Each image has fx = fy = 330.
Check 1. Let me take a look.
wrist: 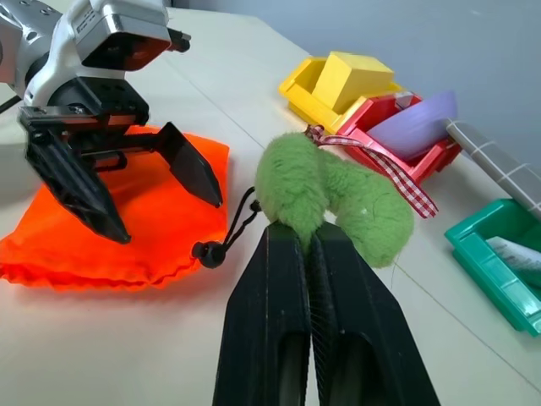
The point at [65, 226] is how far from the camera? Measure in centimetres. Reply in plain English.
The point at [65, 226] is at a depth of 21.5 cm.
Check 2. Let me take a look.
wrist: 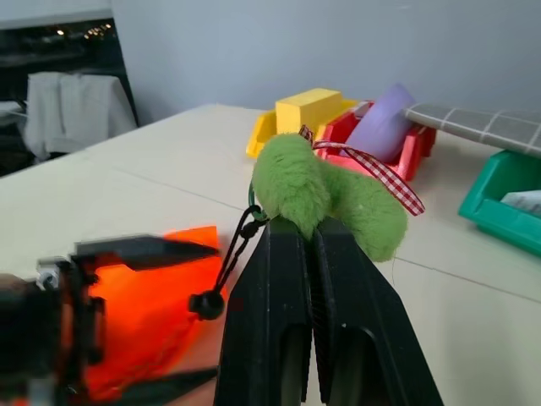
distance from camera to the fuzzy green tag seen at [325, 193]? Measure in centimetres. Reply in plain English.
The estimated depth of the fuzzy green tag seen at [325, 193] from the camera is 9.8 cm.
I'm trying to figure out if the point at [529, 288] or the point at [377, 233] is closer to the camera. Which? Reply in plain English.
From the camera's viewpoint, the closer of the point at [529, 288] and the point at [377, 233] is the point at [377, 233].
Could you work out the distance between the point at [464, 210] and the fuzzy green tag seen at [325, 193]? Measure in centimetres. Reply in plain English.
The real-world distance between the point at [464, 210] and the fuzzy green tag seen at [325, 193] is approximately 29.4 cm.
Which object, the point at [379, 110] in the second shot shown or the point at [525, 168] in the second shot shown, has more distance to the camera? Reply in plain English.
In terms of distance to the camera, between the point at [379, 110] in the second shot shown and the point at [525, 168] in the second shot shown the larger belongs to the point at [379, 110] in the second shot shown.
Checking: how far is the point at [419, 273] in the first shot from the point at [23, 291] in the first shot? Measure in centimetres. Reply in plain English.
The Euclidean distance from the point at [419, 273] in the first shot to the point at [23, 291] in the first shot measures 33.2 cm.
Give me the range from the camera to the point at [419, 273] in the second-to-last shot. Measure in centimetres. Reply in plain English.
The point at [419, 273] in the second-to-last shot lies at roughly 33.0 cm from the camera.
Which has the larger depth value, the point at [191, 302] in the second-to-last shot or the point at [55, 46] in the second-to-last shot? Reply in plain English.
Between the point at [191, 302] in the second-to-last shot and the point at [55, 46] in the second-to-last shot, the more distant from the lens is the point at [191, 302] in the second-to-last shot.
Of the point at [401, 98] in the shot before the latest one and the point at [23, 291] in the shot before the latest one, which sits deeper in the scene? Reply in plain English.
Seen from the camera, of the point at [401, 98] in the shot before the latest one and the point at [23, 291] in the shot before the latest one the further one is the point at [401, 98] in the shot before the latest one.
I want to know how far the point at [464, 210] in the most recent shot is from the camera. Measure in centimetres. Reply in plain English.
The distance from the camera to the point at [464, 210] in the most recent shot comes out to 32.9 cm.
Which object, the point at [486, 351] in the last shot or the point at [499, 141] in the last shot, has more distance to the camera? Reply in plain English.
Comparing how far the point at [486, 351] in the last shot and the point at [499, 141] in the last shot are from the camera, the farther is the point at [499, 141] in the last shot.
